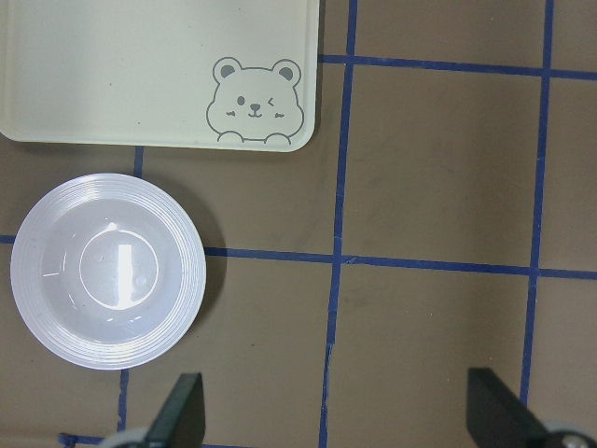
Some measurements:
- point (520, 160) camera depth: 20.6 inches.
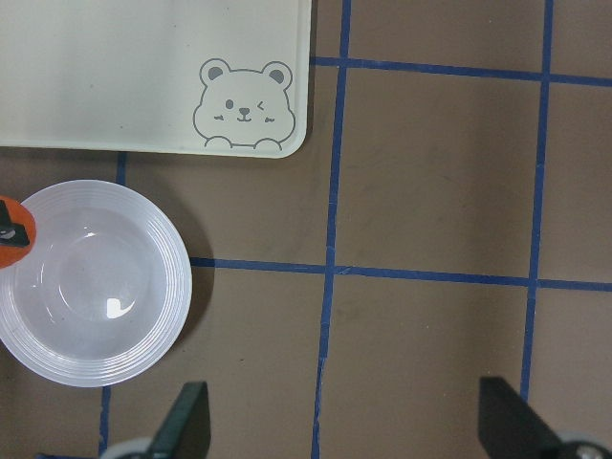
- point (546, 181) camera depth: 20.5 inches.
